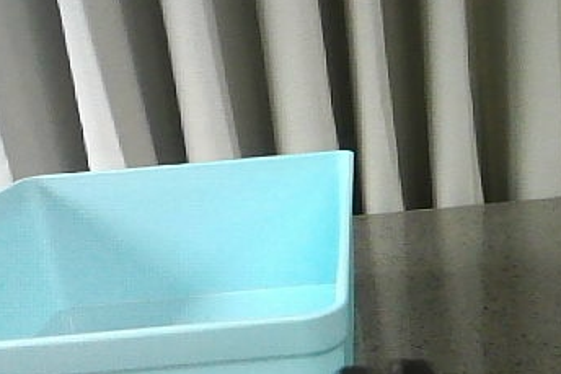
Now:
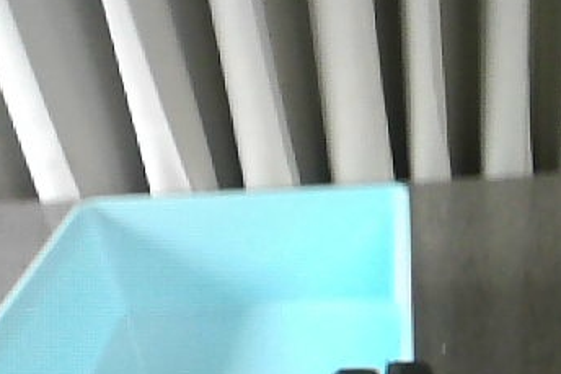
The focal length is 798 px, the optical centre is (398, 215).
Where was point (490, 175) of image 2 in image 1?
[441, 204]
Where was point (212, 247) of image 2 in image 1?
[154, 223]
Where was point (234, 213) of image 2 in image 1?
[175, 181]
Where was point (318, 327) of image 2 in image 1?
[262, 300]
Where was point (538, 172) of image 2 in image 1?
[489, 203]
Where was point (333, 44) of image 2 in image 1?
[284, 70]
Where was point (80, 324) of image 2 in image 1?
[8, 284]
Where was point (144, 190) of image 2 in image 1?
hidden
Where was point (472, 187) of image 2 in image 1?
[424, 211]
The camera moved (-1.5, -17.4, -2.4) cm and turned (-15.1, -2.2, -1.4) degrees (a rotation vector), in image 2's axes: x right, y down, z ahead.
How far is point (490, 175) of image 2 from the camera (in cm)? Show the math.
In image 1: (441, 204)
Lens distortion: small
With the camera's turn undone = (441, 204) rotated by (15.1, 2.2, 1.4) degrees = (477, -11)
Shift in y = -11 - 175 = -186 px
Pixels from centre = -11 - 215 = -226 px
Depth = (focal length · move down - pixels from centre · move ahead) / shift = (798 · (-17.4) - (-226) · (-2.4)) / (-186) = (-13885.2 - 542.4) / (-186) = -14427.6 / (-186) = 77.6 cm
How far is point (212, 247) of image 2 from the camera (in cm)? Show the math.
In image 1: (154, 223)
Lens distortion: small
With the camera's turn undone = (154, 223) rotated by (15.1, 2.2, 1.4) degrees = (182, 4)
Shift in y = 4 - 247 = -243 px
Pixels from centre = 4 - 215 = -211 px
Depth = (focal length · move down - pixels from centre · move ahead) / shift = (798 · (-17.4) - (-211) · (-2.4)) / (-243) = (-13885.2 - 506.4) / (-243) = -14391.6 / (-243) = 59.2 cm
